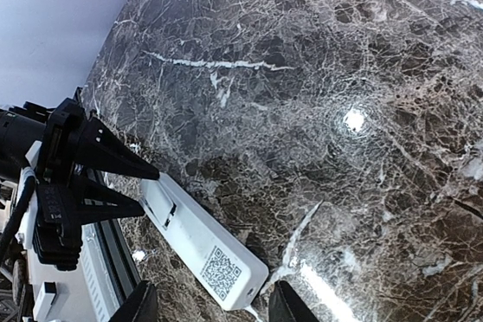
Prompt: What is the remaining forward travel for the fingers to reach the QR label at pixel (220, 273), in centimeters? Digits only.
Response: 6.1

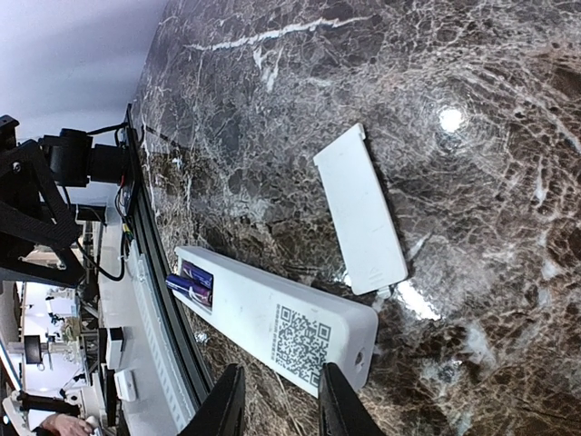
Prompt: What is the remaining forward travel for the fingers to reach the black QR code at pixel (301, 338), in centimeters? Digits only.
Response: 1.5

